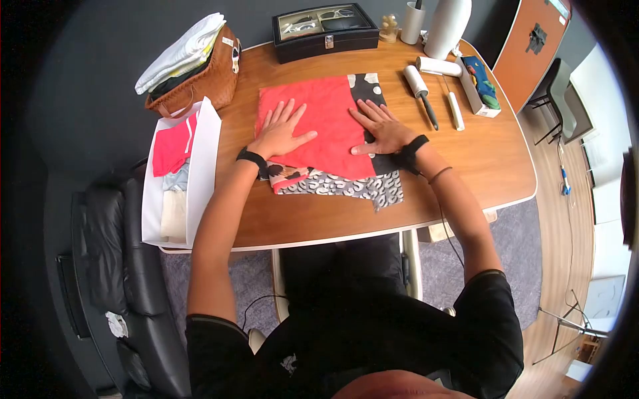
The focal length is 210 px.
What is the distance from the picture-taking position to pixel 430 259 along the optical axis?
109.9cm

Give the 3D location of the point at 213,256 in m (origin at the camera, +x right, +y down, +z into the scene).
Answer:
(-0.187, 0.094, 0.290)

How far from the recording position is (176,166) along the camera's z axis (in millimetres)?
456

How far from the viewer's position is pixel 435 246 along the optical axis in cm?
111.1

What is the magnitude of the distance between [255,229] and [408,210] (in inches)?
15.01

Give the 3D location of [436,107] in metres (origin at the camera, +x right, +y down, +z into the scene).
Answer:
(0.318, -0.267, 0.488)

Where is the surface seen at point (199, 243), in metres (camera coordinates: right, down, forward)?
(-0.219, 0.076, 0.297)

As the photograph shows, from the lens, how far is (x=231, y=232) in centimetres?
33.7

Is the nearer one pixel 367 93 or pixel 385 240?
pixel 367 93

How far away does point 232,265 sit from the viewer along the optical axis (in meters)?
1.209

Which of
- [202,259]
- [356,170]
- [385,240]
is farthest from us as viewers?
[385,240]

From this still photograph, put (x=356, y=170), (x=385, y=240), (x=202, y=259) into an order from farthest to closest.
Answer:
(x=385, y=240), (x=356, y=170), (x=202, y=259)

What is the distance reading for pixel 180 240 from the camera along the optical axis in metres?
0.463

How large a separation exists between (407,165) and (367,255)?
0.940ft

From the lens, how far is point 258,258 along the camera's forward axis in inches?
47.88

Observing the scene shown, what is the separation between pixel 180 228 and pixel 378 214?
0.528 meters

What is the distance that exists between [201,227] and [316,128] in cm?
35.0

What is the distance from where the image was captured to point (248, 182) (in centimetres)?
37.1

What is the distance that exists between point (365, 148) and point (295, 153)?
6.59 inches

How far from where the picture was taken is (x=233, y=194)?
0.340m

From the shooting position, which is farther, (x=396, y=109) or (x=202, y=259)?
(x=396, y=109)

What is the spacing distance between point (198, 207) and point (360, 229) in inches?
14.99
